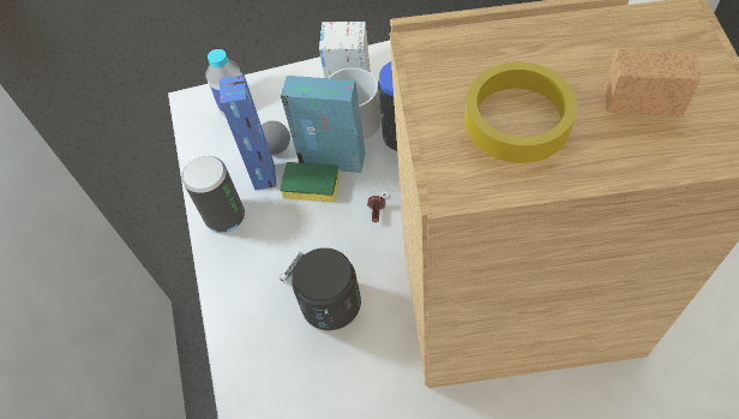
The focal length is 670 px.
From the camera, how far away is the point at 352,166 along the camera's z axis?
1103 mm

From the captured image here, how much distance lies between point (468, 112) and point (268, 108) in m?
0.70

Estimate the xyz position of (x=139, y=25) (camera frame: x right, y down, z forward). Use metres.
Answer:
(-0.839, -0.671, 2.499)

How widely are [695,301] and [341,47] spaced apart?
2.227 ft

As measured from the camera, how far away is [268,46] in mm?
2394

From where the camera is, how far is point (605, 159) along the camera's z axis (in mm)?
557

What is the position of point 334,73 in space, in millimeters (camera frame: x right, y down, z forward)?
(-59, -227, 1125)

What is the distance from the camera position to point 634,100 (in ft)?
1.86

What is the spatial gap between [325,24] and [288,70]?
0.485 feet

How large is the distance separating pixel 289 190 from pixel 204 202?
0.14 metres

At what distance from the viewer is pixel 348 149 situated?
1.07 m

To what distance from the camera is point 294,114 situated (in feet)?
3.33

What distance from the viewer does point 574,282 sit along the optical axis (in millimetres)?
674

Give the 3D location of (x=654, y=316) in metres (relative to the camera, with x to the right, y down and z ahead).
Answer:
(0.342, 0.128, 0.780)

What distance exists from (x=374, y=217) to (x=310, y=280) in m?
0.18

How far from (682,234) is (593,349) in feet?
0.96

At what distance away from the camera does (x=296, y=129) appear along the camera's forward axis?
41.06 inches

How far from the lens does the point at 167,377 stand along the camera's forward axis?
1630 mm
